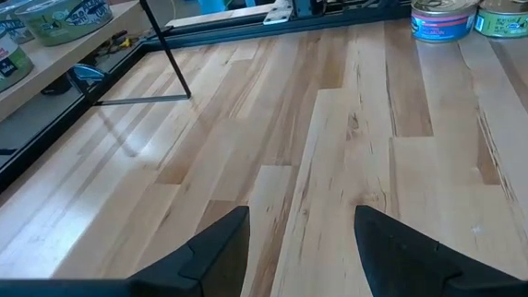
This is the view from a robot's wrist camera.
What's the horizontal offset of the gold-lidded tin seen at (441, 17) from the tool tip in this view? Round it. Right 21 cm.
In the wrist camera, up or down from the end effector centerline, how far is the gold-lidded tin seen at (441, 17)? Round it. Up 11 cm.
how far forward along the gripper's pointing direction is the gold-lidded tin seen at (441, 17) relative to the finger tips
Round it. About 36 cm.
